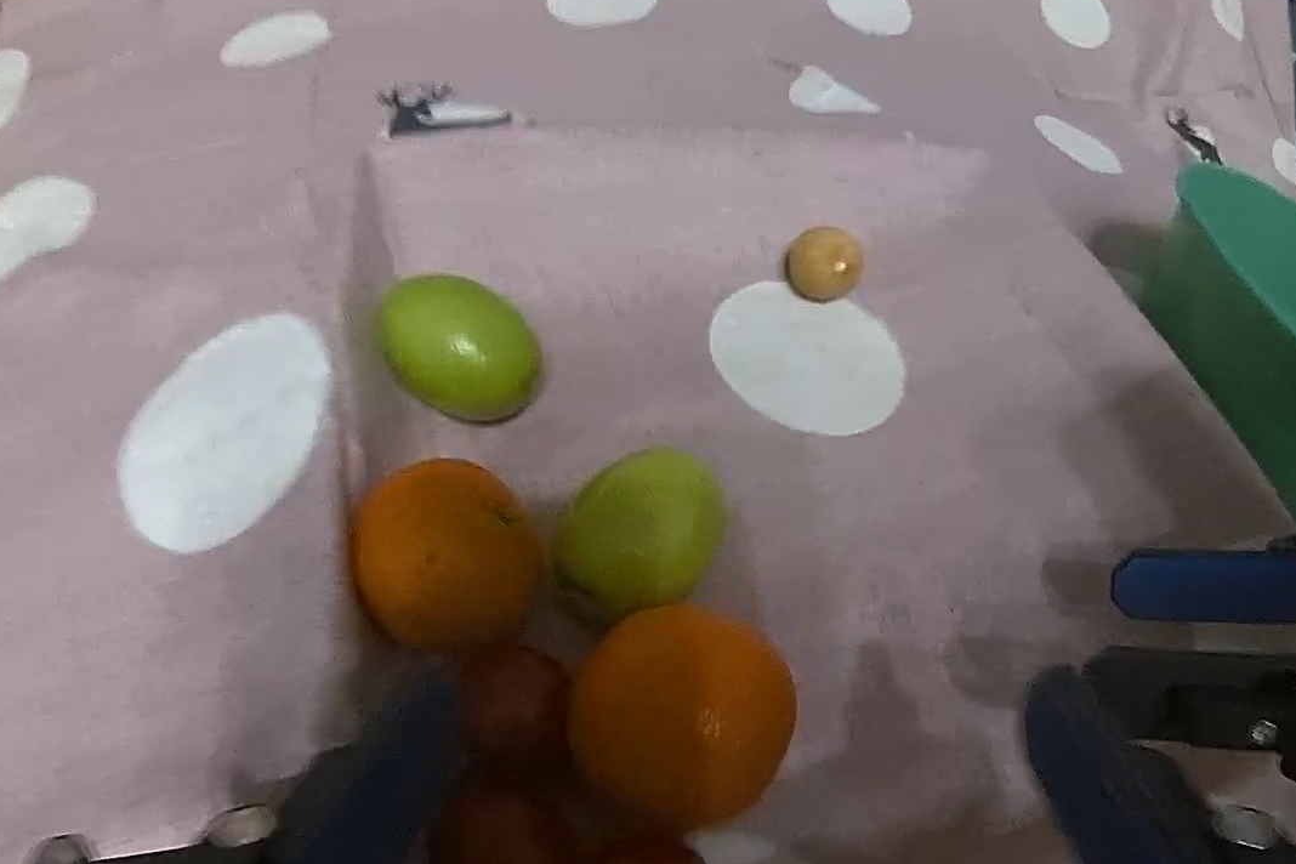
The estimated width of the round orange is four centimetres.
